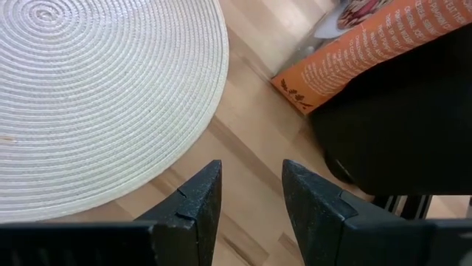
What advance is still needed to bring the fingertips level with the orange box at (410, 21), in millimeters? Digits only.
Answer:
71
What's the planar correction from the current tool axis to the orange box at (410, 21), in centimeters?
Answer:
right 10.2 and up 6.8
